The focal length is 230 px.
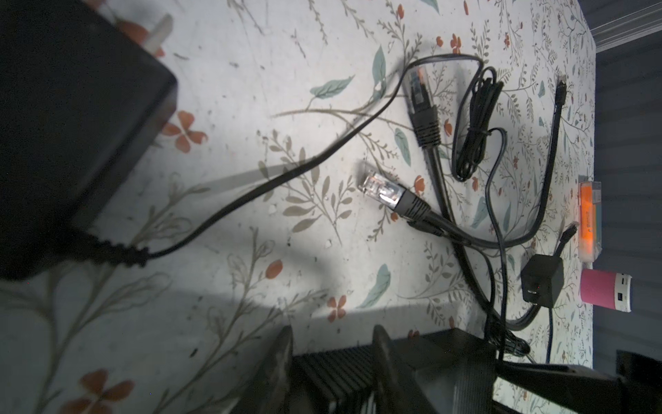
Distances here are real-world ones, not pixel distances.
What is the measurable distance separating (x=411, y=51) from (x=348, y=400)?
0.565 feet

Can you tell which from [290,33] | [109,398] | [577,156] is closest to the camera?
[109,398]

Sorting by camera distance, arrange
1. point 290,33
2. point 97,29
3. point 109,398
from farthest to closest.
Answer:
point 290,33 > point 109,398 > point 97,29

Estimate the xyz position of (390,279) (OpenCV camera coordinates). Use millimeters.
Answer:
(34, 39, 135)

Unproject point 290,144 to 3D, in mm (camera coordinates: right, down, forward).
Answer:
(-17, -25, 98)

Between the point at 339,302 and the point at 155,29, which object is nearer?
the point at 155,29

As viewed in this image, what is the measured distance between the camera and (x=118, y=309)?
2.65 inches

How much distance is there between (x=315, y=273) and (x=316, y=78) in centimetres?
8.2

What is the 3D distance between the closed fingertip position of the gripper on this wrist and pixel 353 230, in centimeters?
4.8

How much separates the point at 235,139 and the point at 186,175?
2.0cm

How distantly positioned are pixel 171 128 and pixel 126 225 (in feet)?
0.100

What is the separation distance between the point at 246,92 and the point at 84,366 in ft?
0.300

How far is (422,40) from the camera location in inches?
5.94

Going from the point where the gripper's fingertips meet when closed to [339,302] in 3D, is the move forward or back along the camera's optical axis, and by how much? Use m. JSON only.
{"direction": "forward", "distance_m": 0.019}

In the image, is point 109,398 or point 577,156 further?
point 577,156

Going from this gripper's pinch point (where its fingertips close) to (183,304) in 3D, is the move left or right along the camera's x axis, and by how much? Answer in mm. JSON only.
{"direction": "left", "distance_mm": 48}

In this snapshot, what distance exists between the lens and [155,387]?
72 mm

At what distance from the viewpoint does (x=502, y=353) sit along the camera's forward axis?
19.7 centimetres

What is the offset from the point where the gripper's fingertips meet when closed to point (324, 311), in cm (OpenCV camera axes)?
(-0.2, -0.5, 1.4)

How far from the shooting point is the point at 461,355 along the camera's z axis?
0.129m

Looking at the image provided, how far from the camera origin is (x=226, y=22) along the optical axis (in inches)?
3.29

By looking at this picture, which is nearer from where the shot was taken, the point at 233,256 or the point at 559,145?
the point at 233,256

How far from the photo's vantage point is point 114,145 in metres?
0.048

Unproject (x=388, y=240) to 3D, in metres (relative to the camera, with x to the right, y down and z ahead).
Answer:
(0.033, 0.018, 0.134)

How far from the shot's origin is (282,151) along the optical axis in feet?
0.315

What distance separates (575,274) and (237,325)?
0.592 meters

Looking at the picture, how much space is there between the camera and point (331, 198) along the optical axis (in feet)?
0.363
